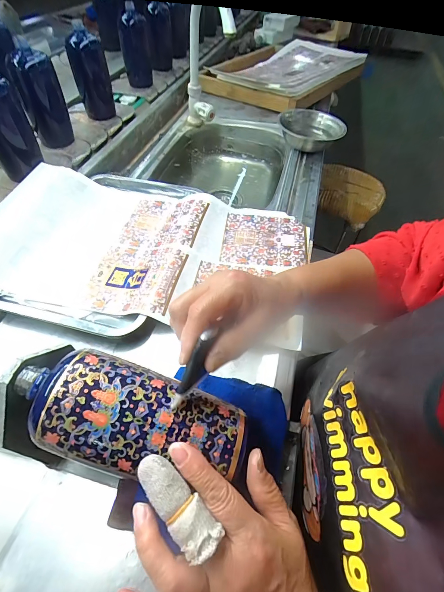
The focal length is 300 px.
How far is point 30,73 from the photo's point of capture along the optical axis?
605 mm

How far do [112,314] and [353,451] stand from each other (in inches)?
13.29

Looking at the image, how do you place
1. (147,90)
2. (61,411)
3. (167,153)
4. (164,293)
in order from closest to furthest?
1. (61,411)
2. (164,293)
3. (167,153)
4. (147,90)

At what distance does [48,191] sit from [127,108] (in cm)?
46.6

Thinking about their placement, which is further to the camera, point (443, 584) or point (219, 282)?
point (219, 282)

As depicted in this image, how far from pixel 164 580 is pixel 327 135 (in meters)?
0.873

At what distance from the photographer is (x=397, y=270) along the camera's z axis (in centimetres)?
32.2

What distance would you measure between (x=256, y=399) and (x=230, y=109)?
3.214 ft

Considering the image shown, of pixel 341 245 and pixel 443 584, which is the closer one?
pixel 443 584

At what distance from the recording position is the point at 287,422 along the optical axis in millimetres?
307

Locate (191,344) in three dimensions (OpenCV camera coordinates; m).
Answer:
(-0.023, 0.036, 0.222)

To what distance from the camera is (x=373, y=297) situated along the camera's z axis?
318mm

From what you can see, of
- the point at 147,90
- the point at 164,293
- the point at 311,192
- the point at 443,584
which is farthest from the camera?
the point at 147,90

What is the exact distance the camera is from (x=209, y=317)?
223 millimetres

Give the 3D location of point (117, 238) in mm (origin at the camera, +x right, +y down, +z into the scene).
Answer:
(-183, -100, 523)

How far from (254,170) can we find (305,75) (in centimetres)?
37.7

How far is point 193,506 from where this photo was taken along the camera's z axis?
0.193 m

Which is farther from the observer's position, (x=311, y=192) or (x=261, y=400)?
(x=311, y=192)

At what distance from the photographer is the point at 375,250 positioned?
1.111 ft

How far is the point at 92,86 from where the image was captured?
755 mm

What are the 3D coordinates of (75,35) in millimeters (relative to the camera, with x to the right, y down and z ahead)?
(-339, -602, 689)

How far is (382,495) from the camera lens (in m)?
0.195

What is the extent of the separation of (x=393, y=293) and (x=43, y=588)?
1.412 ft
